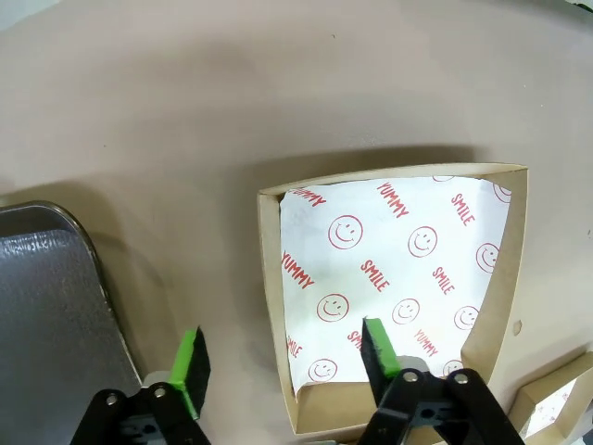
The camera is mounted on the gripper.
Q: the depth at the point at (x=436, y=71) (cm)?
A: Its depth is about 15.1 centimeters.
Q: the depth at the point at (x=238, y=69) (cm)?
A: Its depth is about 14.3 centimeters.
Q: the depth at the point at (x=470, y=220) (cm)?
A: Its depth is about 17.3 centimeters.
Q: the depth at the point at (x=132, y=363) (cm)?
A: Its depth is about 15.7 centimeters.
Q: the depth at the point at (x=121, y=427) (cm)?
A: Its depth is about 8.2 centimeters.
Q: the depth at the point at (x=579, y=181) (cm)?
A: Its depth is about 17.9 centimeters.
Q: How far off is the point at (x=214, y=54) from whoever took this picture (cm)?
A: 13.9 centimeters from the camera.
